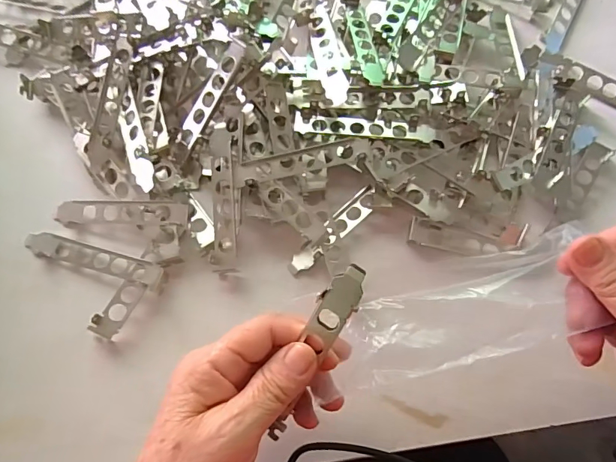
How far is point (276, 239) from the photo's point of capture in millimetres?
354

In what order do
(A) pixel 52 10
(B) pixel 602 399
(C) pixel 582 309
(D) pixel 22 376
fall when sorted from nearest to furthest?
(C) pixel 582 309 → (B) pixel 602 399 → (D) pixel 22 376 → (A) pixel 52 10

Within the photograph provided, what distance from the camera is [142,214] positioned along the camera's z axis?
35.4 centimetres

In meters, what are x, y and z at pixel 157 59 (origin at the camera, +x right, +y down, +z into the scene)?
(-0.126, -0.143, 0.388)

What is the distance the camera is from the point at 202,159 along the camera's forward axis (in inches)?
14.56

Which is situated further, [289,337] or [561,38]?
[561,38]

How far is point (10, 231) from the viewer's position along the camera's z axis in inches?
15.00

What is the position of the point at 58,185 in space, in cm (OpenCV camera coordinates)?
(-21.2, -3.7, 39.0)

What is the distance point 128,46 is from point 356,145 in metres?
0.204

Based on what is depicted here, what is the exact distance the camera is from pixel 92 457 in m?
0.304

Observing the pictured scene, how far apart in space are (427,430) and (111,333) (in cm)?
24.5

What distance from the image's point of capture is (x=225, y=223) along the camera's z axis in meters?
0.349

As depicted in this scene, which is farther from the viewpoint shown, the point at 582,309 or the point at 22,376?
the point at 22,376

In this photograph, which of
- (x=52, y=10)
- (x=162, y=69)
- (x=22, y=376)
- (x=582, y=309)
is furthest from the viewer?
(x=52, y=10)

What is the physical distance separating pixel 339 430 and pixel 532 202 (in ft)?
0.795

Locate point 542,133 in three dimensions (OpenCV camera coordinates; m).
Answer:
(0.201, -0.082, 0.371)

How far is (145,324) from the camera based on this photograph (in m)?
0.338

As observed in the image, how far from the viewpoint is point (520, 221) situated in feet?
1.148

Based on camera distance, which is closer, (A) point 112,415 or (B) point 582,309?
(B) point 582,309

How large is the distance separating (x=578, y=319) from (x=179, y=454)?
0.746ft

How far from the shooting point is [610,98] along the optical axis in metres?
0.392

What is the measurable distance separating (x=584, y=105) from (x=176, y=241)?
14.58 inches

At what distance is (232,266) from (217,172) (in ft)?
0.251
